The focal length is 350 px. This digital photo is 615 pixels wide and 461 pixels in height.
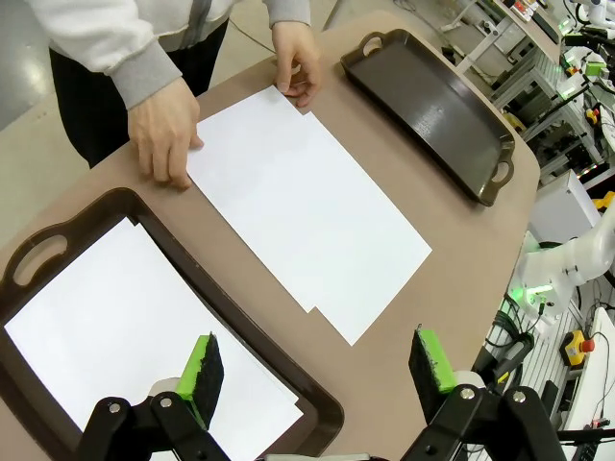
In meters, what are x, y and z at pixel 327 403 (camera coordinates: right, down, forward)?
(0.023, 0.199, 0.372)

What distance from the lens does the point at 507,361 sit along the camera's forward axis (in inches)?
25.14

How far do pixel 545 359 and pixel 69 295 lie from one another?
105.2 centimetres

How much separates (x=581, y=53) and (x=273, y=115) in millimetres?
2657

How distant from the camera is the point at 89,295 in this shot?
333mm

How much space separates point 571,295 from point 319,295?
0.73 metres

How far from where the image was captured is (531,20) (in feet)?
4.86

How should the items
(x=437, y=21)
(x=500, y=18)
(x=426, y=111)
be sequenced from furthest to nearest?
(x=500, y=18) > (x=437, y=21) > (x=426, y=111)

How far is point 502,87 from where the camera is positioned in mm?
1993

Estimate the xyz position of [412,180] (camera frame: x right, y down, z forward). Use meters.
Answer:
(0.178, -0.090, 0.569)

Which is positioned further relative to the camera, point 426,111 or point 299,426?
point 426,111

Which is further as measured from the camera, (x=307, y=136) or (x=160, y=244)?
(x=307, y=136)

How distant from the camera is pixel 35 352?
285 mm

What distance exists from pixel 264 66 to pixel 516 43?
365.4 centimetres

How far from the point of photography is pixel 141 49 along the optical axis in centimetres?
30.4

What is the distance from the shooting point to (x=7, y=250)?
309mm

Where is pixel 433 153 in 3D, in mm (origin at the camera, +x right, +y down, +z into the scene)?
(223, -142, 578)

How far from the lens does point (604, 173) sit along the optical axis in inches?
62.27

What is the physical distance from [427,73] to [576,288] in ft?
2.96

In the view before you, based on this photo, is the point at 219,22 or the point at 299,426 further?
the point at 219,22

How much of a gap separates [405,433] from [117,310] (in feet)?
1.31

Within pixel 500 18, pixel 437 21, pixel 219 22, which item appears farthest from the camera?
pixel 500 18

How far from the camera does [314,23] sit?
2.02 m
